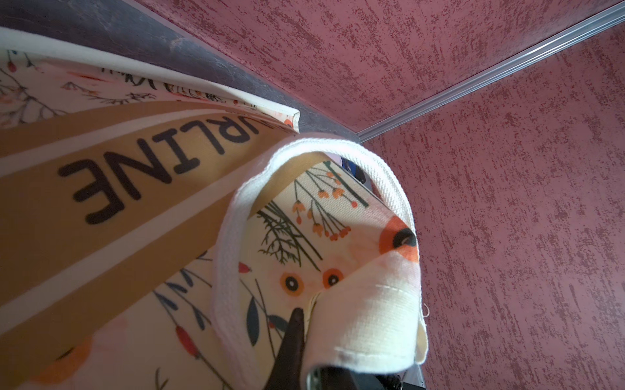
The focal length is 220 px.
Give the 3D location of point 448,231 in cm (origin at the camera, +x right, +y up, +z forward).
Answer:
(46.5, -11.6, 76.0)

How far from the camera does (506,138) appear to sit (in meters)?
0.679

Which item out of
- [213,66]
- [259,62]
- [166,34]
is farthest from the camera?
[259,62]

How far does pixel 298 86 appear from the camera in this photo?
566 millimetres

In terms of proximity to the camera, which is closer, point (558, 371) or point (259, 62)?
point (259, 62)

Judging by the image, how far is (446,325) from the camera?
75.7cm

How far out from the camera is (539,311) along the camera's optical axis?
63.0 centimetres

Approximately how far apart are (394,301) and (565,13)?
0.846 metres

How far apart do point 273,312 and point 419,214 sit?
2.621ft

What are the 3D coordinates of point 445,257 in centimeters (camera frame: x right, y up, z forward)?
(45.7, -20.2, 76.3)

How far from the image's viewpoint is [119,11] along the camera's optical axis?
0.282 metres

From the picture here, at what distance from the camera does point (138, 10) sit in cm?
30.1

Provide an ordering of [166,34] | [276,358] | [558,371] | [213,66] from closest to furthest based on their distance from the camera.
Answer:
[276,358] < [166,34] < [213,66] < [558,371]

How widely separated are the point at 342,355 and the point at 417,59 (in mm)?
668

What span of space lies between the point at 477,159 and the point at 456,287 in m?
0.399

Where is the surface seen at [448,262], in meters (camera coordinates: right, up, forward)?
(0.462, -0.216, 0.758)

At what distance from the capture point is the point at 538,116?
64.0cm

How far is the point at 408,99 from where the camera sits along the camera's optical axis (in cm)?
75.7

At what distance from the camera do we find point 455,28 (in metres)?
0.490

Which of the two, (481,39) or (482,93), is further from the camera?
(482,93)

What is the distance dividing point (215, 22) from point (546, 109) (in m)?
0.871

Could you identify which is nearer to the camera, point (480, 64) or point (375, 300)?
point (375, 300)

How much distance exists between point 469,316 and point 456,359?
0.149 metres
